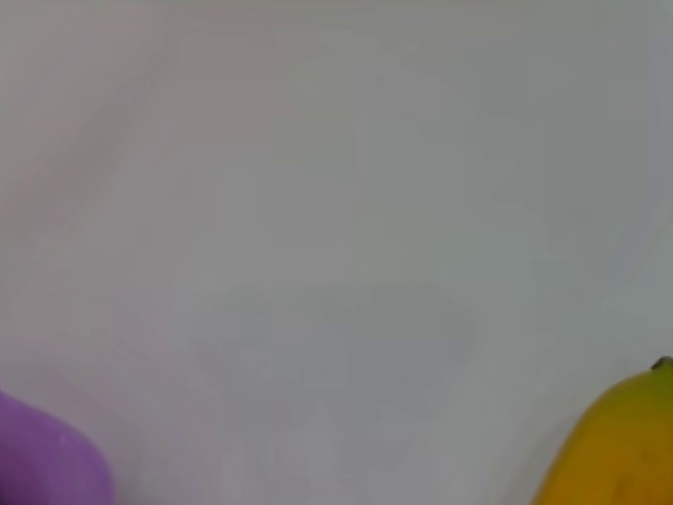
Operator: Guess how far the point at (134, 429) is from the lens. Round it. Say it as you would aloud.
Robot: twenty-nine centimetres
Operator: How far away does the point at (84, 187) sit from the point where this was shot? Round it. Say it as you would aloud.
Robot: thirty-nine centimetres
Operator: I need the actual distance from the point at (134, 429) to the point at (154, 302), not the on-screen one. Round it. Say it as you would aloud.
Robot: six centimetres
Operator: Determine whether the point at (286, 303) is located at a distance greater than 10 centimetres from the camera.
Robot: yep
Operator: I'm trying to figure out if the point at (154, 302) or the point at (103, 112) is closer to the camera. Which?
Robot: the point at (154, 302)
